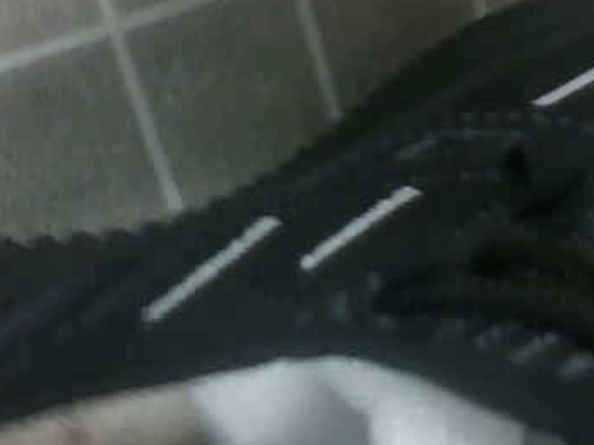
Compute the depth of the spot at [213, 47] in camera coordinates.
(A) 20.7 cm
(B) 84.6 cm
(C) 41.9 cm
(A) 20.7 cm
camera to the spot at [28, 101] distance pls
(A) 60.6 cm
(B) 19.4 cm
(C) 34.3 cm
(B) 19.4 cm
Tell me how far into the scene the spot at [281, 24] sits, measured from the camera.
(A) 21.3 cm
(B) 13.5 cm
(A) 21.3 cm
How far into the scene is the spot at [60, 120], counting from the camera?
(A) 19.7 cm
(B) 39.4 cm
(A) 19.7 cm
How much distance separates the camera from the spot at [279, 166]?
(A) 21.2 cm
(B) 12.3 cm
(A) 21.2 cm
distance from camera to the spot at [72, 33]?
(A) 43.2 cm
(B) 29.1 cm
(C) 19.6 cm
(C) 19.6 cm
Depth estimate for the spot at [161, 214], please.
(A) 20.5 cm
(B) 31.2 cm
(A) 20.5 cm
